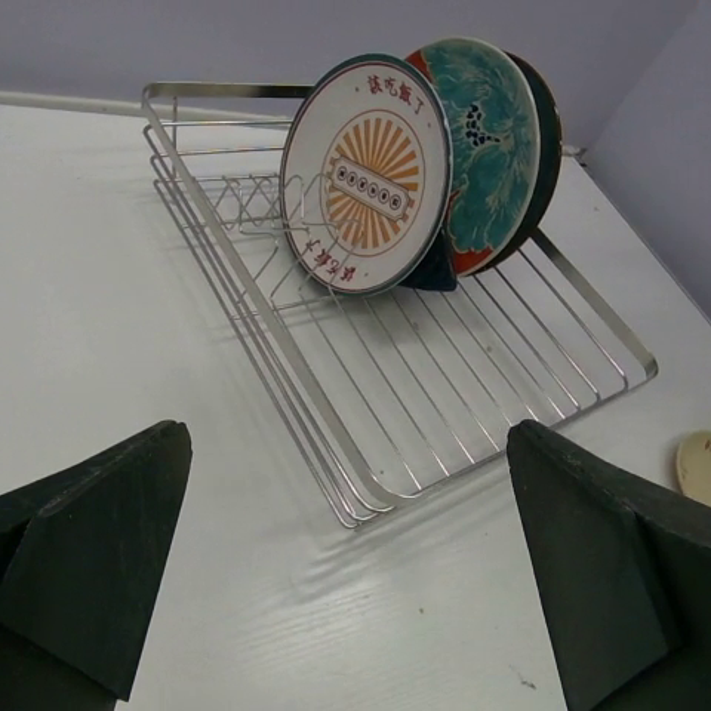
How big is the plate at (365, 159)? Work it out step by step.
True span ~ 19.5 cm
Edges: (365, 55), (365, 294)
Apparent span = 294 - 55 = 239 px
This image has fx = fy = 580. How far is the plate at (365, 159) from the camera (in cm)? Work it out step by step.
Distance = focal length * true span / apparent span = 580 * 19.5 / 239 = 47.3 cm
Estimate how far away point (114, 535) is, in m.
0.106
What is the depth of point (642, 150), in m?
0.917
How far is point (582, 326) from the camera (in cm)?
66.2
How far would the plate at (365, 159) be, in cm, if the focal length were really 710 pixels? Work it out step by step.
Distance = focal length * true span / apparent span = 710 * 19.5 / 239 = 57.9 cm
